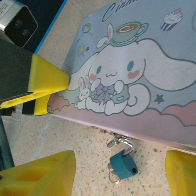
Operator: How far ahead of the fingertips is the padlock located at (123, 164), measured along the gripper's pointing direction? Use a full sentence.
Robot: The fingertips would come level with the padlock located at (123, 164) after a forward move of 3.8cm.
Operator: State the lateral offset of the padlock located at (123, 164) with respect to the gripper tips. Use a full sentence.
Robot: The arm's lateral step to align the jaws with the padlock located at (123, 164) is 0.4cm to the right.
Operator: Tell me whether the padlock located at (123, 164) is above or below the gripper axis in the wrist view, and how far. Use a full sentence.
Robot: From the hand camera's perspective, the padlock located at (123, 164) is offset from the gripper centerline by 4.7cm down.
